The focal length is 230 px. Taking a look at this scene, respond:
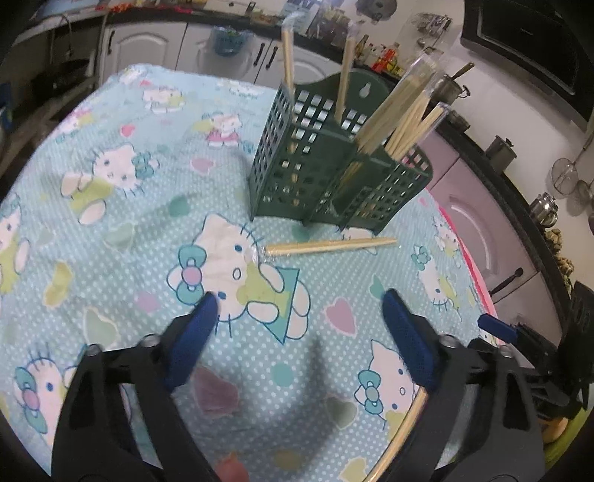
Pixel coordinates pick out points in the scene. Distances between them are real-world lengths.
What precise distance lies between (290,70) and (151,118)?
0.740 ft

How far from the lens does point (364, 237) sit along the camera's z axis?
0.274 m

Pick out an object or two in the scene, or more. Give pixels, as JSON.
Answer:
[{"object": "black range hood", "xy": [531, 48]}]

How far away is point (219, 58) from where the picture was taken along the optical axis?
772 millimetres

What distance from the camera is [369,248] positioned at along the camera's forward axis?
262 mm

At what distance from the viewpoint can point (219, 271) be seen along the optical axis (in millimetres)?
170

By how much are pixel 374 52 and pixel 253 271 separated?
1658 millimetres

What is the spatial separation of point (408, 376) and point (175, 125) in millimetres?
415

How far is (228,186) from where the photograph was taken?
0.757ft

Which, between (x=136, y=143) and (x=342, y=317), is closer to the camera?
(x=342, y=317)

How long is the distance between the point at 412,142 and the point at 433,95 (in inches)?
35.54

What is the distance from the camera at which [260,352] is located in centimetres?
14.4

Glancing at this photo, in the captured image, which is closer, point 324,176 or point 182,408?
point 182,408

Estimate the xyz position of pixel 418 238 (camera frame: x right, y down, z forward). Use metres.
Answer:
(0.194, 0.003, 0.328)

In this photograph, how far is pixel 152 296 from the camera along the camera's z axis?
0.134 meters

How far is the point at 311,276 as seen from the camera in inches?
8.02

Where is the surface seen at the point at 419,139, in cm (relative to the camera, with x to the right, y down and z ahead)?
(14.8, -11.6, 22.9)
